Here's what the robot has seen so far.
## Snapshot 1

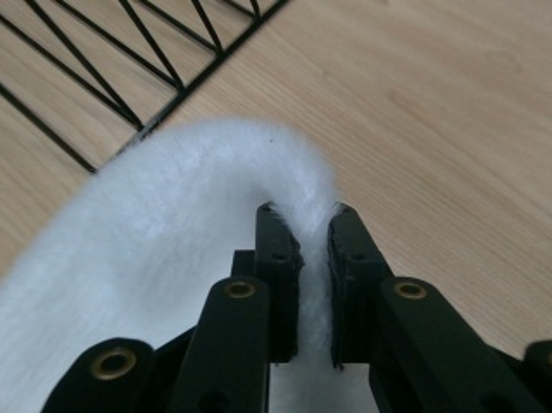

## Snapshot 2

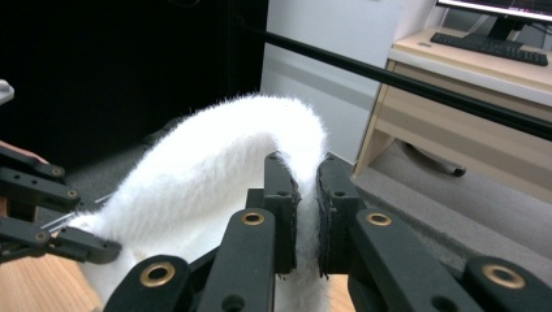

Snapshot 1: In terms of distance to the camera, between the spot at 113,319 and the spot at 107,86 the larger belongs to the spot at 107,86.
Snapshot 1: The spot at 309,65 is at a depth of 20.8cm.
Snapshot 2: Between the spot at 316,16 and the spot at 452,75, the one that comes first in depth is the spot at 452,75.
